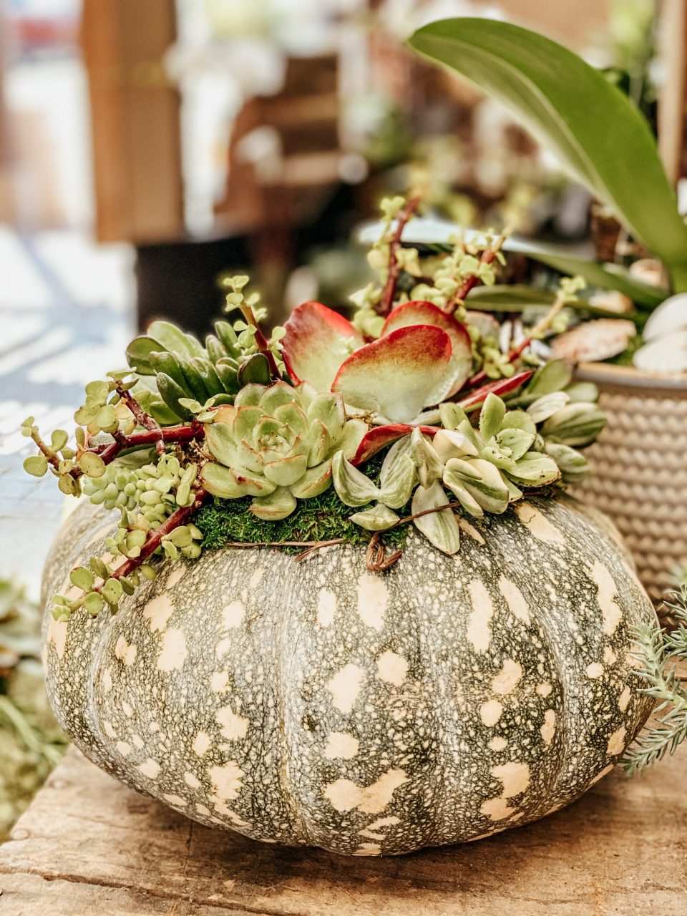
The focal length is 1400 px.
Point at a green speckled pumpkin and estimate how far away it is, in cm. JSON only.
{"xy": [360, 683], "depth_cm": 55.0}
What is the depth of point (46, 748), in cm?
75.4
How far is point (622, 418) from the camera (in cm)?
72.2
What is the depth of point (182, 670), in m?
0.565
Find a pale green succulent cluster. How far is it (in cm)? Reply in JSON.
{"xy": [478, 458], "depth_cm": 57.2}
